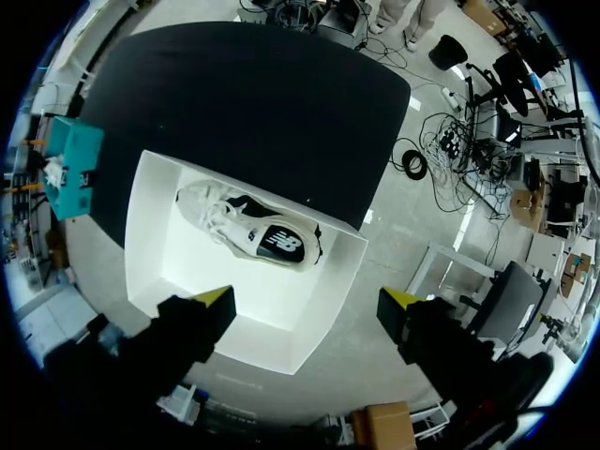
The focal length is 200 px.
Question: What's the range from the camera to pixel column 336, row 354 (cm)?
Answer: around 139 centimetres

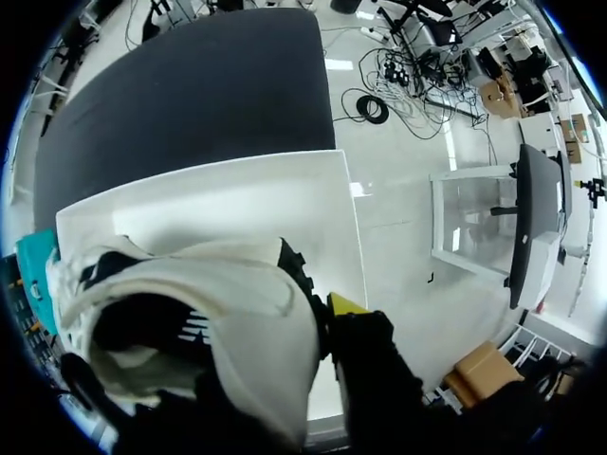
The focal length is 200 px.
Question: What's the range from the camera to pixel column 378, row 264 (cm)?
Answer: around 115 centimetres

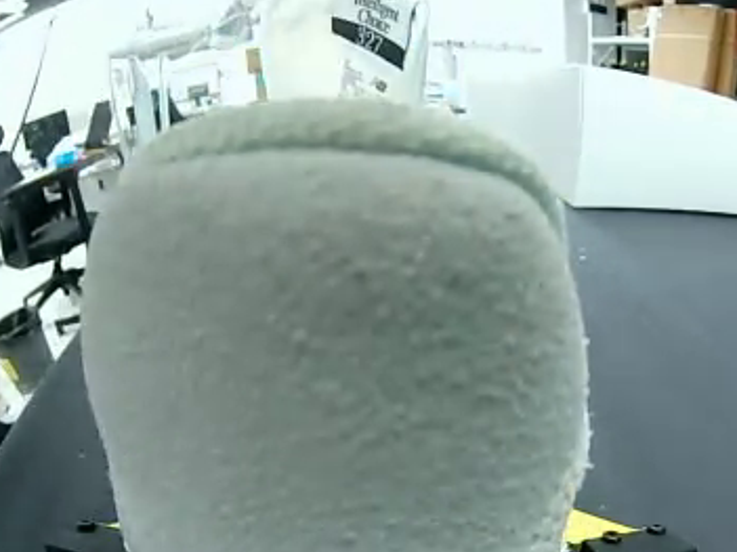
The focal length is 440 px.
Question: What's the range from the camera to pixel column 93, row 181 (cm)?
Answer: around 218 centimetres

